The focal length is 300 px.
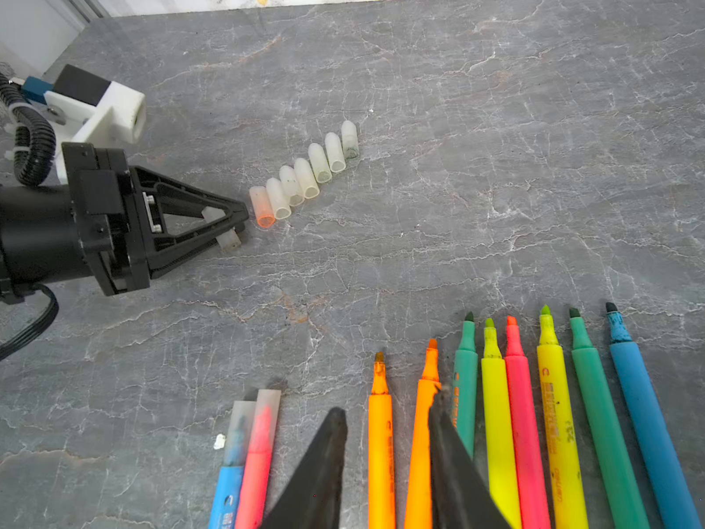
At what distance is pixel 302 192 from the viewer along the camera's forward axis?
0.911 feet

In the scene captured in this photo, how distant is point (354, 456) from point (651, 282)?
233mm

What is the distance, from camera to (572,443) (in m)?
0.160

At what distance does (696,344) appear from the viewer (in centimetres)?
17.1

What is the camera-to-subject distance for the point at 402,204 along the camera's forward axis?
26.1 centimetres

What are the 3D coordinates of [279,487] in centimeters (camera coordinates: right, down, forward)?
(-4.5, 13.3, 20.2)

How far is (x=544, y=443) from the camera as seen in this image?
174 millimetres

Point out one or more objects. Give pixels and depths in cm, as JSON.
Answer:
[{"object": "pens", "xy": [521, 412], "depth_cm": 17.1}]

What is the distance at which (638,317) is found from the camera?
0.185m

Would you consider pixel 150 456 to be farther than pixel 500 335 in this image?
Yes

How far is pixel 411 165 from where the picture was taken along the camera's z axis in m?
0.275

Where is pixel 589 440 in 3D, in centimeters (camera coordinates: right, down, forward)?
(14.2, 9.8, 16.8)

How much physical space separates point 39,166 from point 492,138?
1.081ft

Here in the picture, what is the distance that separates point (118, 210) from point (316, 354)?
15.1 cm

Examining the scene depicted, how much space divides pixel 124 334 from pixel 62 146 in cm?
14.7

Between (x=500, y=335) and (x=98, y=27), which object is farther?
(x=98, y=27)

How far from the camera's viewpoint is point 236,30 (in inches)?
16.93

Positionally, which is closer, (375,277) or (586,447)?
(586,447)
